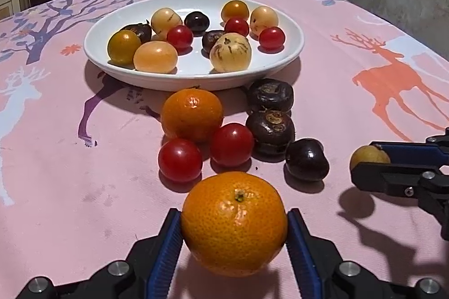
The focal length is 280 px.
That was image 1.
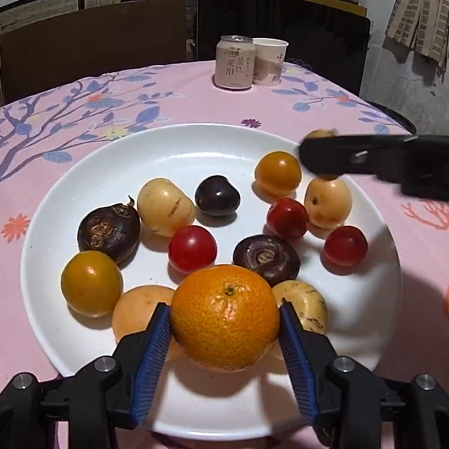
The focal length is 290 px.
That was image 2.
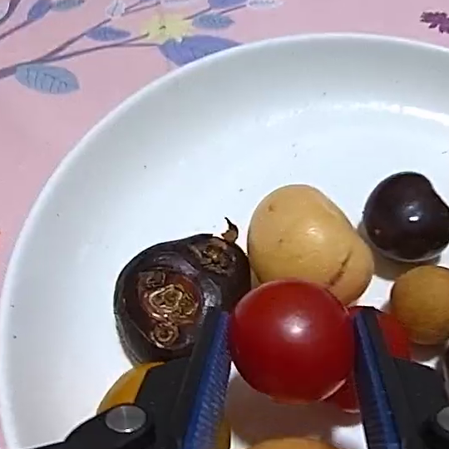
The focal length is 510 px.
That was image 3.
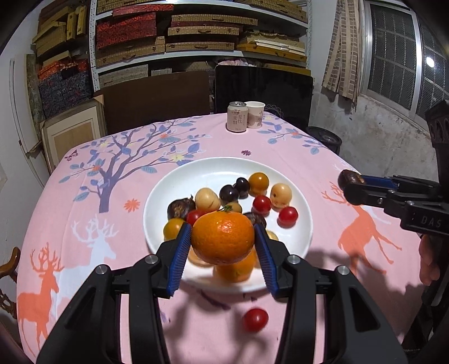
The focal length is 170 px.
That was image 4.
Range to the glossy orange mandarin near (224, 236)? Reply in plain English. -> I'd estimate 4.1 in.
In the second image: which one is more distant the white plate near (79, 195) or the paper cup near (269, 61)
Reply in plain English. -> That would be the paper cup.
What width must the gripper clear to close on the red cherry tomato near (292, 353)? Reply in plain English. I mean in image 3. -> The red cherry tomato near (292, 353): about 1.1 in.
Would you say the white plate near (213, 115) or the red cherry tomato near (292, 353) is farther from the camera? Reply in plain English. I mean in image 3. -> Looks like the white plate.
